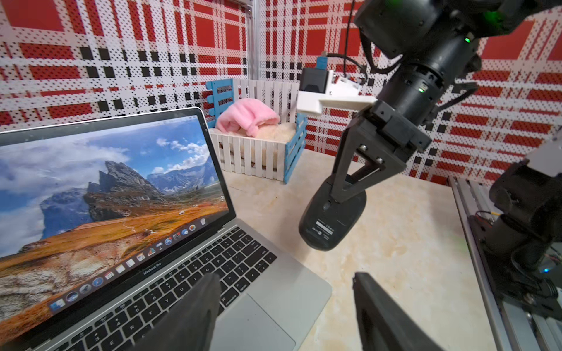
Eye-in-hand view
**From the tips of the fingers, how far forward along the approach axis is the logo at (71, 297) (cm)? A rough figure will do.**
The gripper's remaining advance to be level with the logo at (71, 297) is 8 centimeters.

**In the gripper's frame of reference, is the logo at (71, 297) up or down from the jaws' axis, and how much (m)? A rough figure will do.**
For the arm to point straight at the logo at (71, 297), its up/down shift in the gripper's frame is 0.13 meters down.

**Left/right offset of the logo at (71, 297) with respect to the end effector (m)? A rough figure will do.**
The left/right gap between the gripper fingers and the logo at (71, 297) measures 0.24 meters left.

